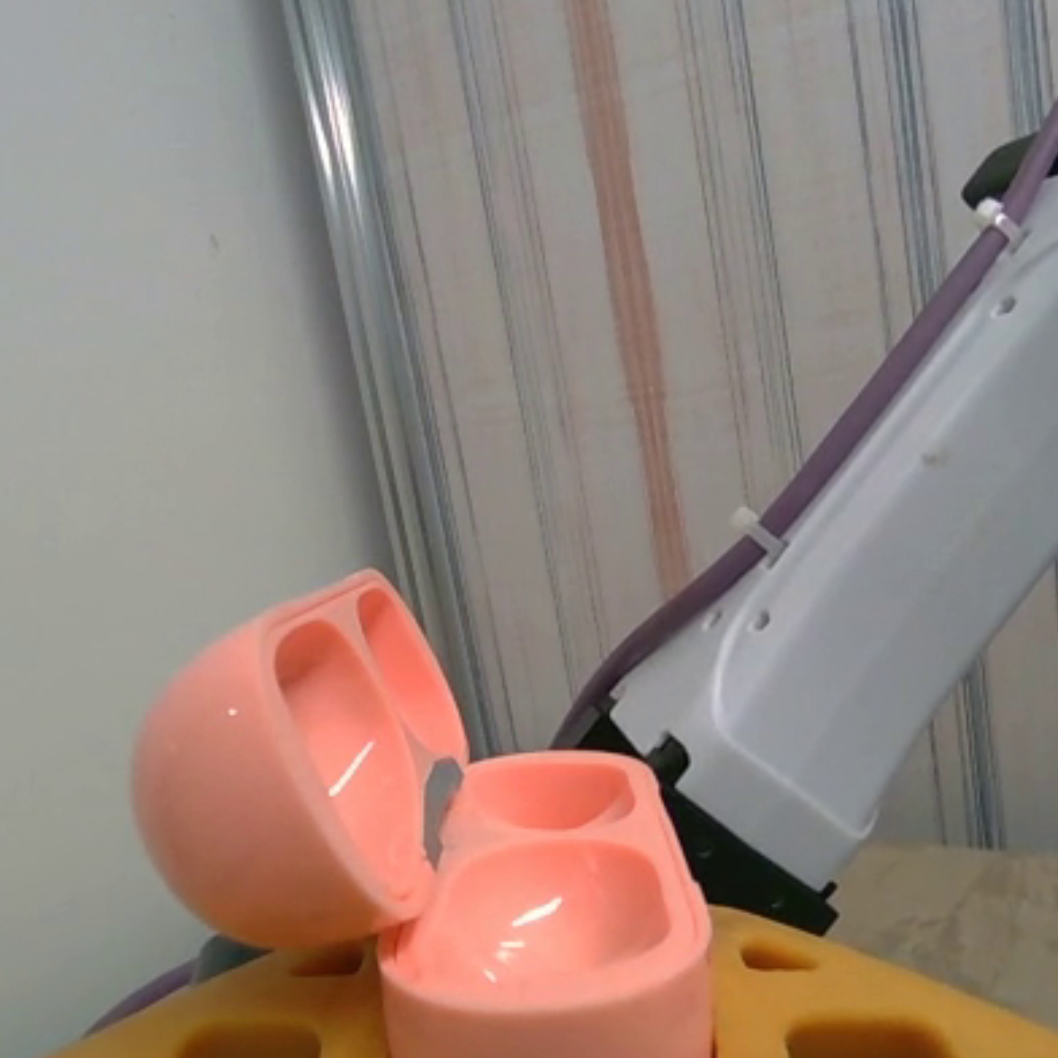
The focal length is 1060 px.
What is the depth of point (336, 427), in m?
0.998
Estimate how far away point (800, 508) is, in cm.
27.0
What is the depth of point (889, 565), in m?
0.247
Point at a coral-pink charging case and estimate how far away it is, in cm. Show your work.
Position in the image: (290, 748)
Edge pixels: (240, 628), (366, 933)
Size in the image = √((366 - 240)² + (933 - 628)²) = 330 px
Actual size ≈ 2.0 cm
Distance = focal length · actual size / size in the image = 1060 · 2.0 / 330 = 6.4 cm
